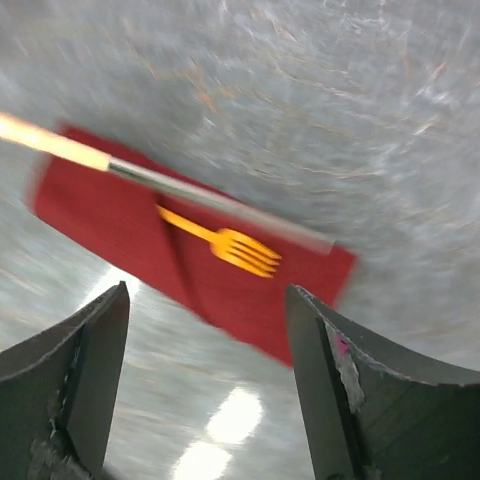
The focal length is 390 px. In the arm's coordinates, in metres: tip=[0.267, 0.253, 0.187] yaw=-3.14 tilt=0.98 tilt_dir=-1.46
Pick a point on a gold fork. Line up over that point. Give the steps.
Gold fork: pixel (231, 245)
Spot straight below the gripper: (239, 289)
Error right in the image: about -0.006 m
Error up in the image: about 0.033 m
Image right, in the arm's axes = (cos(yaw), sin(yaw)) = (cos(-3.14), sin(-3.14)) = (-1.000, -0.002)
Image up, in the arm's axes = (-sin(yaw), cos(yaw)) = (0.002, -1.000)
Move = error right * image right + error up * image up = -0.006 * (-1.000, -0.002) + 0.033 * (0.002, -1.000) = (0.006, -0.033) m
New position = tip + move = (0.267, 0.253) + (0.006, -0.033) = (0.273, 0.220) m
Length of the move = sqrt(0.006^2 + (-0.033)^2) = 0.034 m
Lined up already (within 0.02 m)? 0.034 >= 0.02, so no
